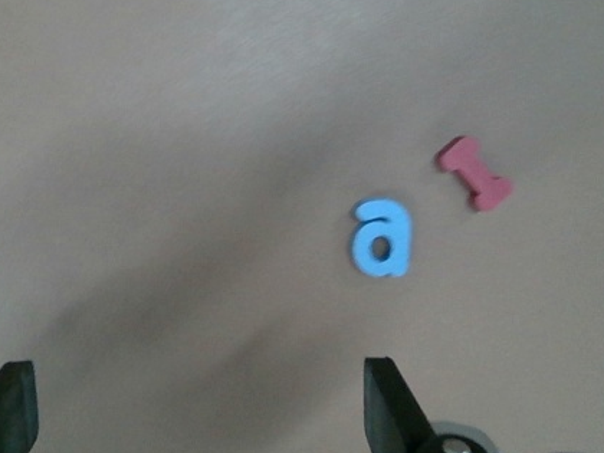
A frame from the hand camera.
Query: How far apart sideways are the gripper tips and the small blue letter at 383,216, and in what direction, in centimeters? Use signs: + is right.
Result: 7.3
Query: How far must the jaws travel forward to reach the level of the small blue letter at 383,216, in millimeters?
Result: 75
